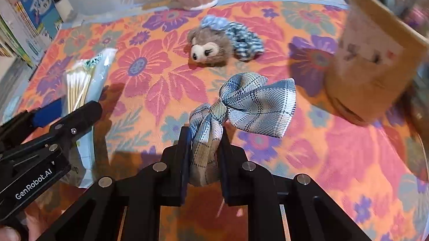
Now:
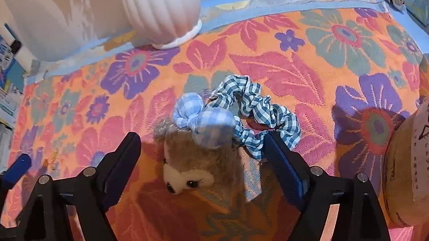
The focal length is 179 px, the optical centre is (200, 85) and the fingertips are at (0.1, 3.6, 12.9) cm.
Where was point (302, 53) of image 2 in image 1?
[276, 20]
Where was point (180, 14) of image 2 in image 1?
out of view
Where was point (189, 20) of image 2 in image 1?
out of view
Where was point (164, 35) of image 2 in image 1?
[195, 1]
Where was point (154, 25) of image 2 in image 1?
out of view
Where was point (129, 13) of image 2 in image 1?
out of view
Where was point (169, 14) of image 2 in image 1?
out of view
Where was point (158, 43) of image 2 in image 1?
[189, 6]
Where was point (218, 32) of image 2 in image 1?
[228, 5]
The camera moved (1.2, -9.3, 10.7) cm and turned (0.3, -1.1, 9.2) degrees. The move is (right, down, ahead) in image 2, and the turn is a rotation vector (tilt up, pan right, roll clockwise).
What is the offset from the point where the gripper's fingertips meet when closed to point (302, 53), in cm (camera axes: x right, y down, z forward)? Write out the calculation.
Same point in image 1: (276, 20)
Lens distortion: too large to triangulate
Estimated depth ≈ 14.7 cm
Right of the camera ≈ 9.6 cm
Down from the camera ≈ -3.0 cm
Offset = (right, down, depth) - fingertips = (9.6, -3.0, 14.7) - (0.1, 3.6, 12.9) = (9.5, -6.6, 1.8) cm
Is that point where the fingertips would close? no
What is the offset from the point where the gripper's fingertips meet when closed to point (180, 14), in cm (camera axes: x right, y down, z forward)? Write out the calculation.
Same point in image 1: out of view, so can't triangulate
Estimated depth ≈ 17.9 cm
Right of the camera ≈ -2.2 cm
Down from the camera ≈ -7.5 cm
Offset = (right, down, depth) - fingertips = (-2.2, -7.5, 17.9) - (0.1, 3.6, 12.9) = (-2.3, -11.1, 5.0) cm
Is that point where the fingertips would close? no
